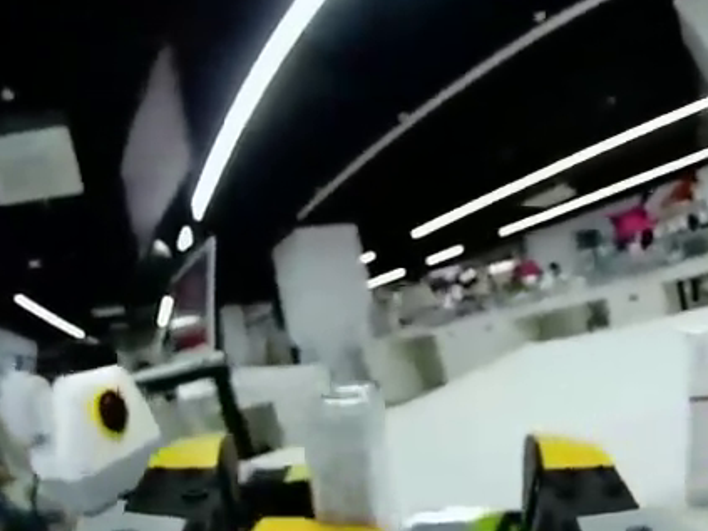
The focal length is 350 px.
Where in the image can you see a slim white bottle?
(707, 412)

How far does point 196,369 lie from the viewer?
0.62 meters

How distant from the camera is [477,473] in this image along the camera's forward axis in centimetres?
29.6

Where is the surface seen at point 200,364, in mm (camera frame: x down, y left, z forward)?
(184, 298, 620)

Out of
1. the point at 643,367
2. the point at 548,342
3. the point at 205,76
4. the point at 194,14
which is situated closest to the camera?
the point at 643,367

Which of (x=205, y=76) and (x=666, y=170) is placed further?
(x=666, y=170)

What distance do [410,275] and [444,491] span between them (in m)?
4.97

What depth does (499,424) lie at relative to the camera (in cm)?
41.1

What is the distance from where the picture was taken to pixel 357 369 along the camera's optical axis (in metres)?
4.53

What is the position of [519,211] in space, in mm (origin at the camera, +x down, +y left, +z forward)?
(-799, -2368, 4697)

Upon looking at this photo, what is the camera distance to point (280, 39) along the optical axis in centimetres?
174.4

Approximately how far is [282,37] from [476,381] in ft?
6.57

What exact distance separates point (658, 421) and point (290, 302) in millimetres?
4844

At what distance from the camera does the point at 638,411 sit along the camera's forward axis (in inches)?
10.86

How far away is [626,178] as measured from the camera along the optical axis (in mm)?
3941

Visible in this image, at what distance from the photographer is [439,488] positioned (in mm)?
290

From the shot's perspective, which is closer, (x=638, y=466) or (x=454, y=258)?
(x=638, y=466)

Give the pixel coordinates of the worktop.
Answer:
(586, 387)

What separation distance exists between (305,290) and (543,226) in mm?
3527
